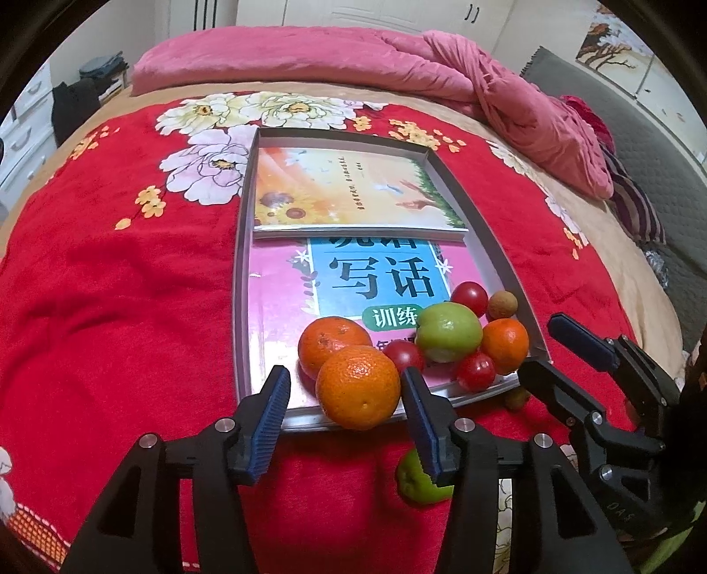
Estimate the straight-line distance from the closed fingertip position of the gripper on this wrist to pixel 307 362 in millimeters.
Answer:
24

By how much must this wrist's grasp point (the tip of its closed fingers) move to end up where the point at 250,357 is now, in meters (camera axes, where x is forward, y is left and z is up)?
(0.027, 0.060, 0.001)

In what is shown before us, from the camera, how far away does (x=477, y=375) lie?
0.158m

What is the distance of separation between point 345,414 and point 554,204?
50.4cm

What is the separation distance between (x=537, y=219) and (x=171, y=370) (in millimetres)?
464

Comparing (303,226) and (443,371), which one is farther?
(303,226)

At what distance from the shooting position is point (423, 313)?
17.1 cm

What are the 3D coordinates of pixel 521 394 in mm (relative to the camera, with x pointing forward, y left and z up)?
(171, -134, -72)

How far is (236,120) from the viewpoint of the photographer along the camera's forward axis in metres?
0.287

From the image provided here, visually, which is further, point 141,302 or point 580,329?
point 141,302

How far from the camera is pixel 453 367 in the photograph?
0.603 feet

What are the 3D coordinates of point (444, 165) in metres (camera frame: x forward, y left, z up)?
(0.290, -0.119, 0.169)

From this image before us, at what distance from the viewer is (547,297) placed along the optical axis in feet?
0.835

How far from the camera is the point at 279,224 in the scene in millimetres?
200

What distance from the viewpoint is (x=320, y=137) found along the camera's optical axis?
0.277 metres

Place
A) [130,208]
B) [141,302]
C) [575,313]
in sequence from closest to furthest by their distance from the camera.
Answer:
1. [141,302]
2. [130,208]
3. [575,313]

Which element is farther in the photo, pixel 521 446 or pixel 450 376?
pixel 450 376

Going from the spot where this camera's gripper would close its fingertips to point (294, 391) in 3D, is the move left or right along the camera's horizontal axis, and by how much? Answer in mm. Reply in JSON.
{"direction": "left", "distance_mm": 32}

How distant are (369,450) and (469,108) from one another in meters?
0.851

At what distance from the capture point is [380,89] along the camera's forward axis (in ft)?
1.726

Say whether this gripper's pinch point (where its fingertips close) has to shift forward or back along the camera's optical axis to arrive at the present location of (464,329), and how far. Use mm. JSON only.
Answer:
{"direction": "forward", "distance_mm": 31}

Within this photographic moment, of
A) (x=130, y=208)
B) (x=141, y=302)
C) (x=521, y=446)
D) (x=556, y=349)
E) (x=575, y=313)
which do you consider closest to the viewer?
(x=521, y=446)

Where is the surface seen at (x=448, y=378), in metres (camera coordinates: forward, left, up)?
(0.179, -0.071, -0.054)

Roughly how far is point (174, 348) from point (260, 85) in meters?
0.561

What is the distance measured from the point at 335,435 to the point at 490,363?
0.360 ft

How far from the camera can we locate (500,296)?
0.206 m

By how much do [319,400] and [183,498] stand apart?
0.106 meters
